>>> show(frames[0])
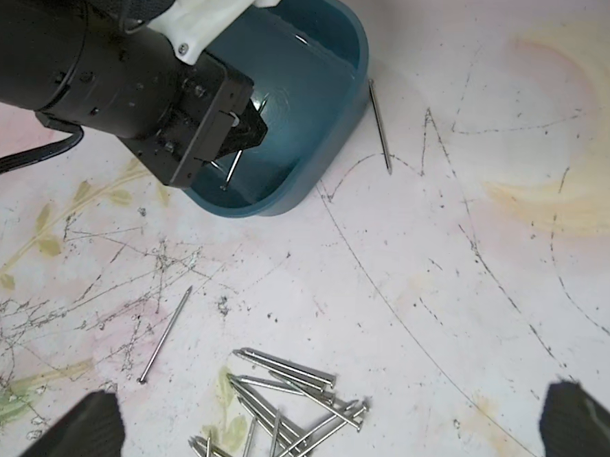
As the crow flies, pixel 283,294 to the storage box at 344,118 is 13 cm.
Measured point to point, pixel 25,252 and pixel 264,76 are 27 cm apart.
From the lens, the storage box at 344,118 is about 30 cm away.
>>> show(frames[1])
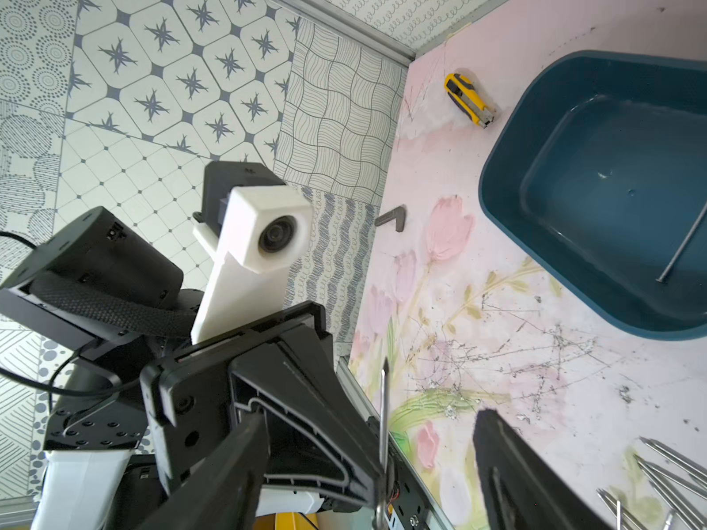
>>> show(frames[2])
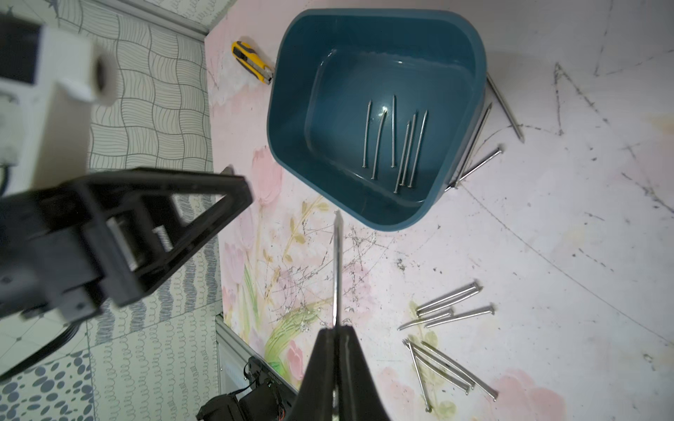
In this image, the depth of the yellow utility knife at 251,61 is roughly 43 cm.
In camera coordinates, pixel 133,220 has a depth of 13 cm.
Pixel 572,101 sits 17 cm from the camera.
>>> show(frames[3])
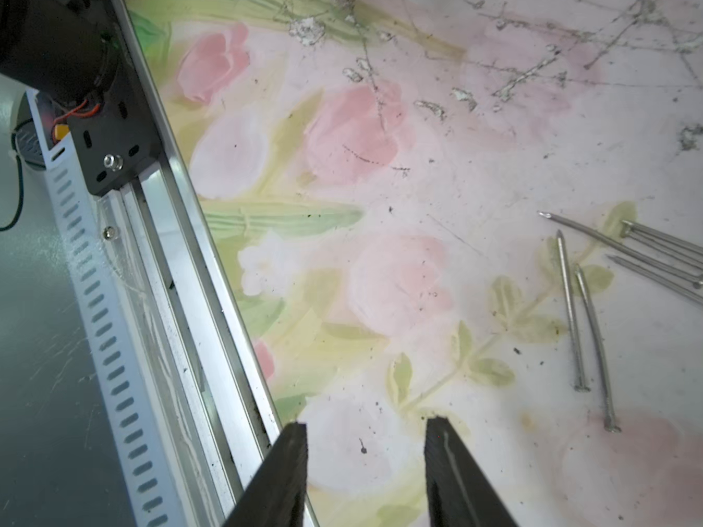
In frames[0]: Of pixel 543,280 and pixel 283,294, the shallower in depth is pixel 543,280.
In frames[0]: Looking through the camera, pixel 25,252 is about 44 cm away.
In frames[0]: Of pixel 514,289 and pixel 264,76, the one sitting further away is pixel 264,76.
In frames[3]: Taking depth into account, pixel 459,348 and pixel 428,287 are 4 cm apart.
